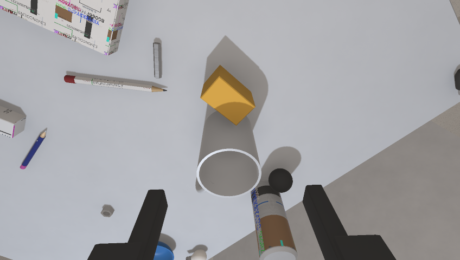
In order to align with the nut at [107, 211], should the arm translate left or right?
left
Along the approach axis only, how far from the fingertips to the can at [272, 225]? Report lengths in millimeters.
119 mm
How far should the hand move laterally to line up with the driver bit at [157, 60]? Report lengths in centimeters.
9 cm to the left
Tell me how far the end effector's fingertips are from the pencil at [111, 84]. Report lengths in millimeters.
261 mm
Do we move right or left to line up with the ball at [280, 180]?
right
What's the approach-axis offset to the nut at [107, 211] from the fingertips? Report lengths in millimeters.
205 mm
